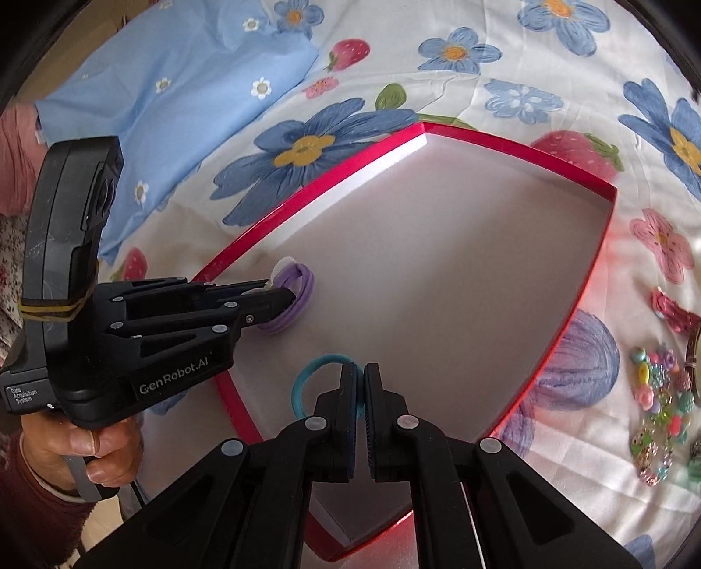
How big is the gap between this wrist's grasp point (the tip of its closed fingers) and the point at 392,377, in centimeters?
1.8

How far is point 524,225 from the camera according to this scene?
158 mm

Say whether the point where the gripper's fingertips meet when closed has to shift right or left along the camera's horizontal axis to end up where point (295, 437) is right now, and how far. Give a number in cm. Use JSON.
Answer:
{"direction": "left", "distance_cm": 1.8}

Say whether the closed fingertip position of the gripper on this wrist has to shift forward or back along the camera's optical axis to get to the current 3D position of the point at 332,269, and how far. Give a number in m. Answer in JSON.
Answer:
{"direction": "forward", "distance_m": 0.058}

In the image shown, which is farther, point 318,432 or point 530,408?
point 530,408

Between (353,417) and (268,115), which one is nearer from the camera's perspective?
(353,417)

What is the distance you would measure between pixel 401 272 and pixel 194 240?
0.810 feet

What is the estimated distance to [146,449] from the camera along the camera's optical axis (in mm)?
125

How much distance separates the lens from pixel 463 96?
0.27 meters

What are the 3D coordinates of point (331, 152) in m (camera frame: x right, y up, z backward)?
(-0.028, 0.172, -0.281)

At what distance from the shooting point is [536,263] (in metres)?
0.14

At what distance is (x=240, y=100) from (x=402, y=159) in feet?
1.33

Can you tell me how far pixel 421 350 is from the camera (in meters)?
0.14

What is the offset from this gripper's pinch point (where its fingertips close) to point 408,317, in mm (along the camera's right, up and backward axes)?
(28, 27, -20)

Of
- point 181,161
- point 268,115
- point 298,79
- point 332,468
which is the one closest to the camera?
point 332,468

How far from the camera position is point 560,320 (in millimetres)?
115

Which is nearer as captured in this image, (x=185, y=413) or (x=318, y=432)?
(x=318, y=432)

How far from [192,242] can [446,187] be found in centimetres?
27.6

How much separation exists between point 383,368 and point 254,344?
89mm

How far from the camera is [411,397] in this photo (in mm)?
123

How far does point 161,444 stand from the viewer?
0.402 feet

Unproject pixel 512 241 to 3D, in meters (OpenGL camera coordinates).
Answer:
(0.104, 0.039, -0.155)

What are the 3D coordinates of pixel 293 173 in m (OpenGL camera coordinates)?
(-0.072, 0.147, -0.284)

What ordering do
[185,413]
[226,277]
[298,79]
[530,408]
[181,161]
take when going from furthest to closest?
[298,79], [181,161], [226,277], [185,413], [530,408]

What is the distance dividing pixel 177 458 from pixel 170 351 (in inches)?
3.60

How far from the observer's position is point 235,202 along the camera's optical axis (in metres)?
0.29

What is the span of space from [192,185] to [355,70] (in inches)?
14.82
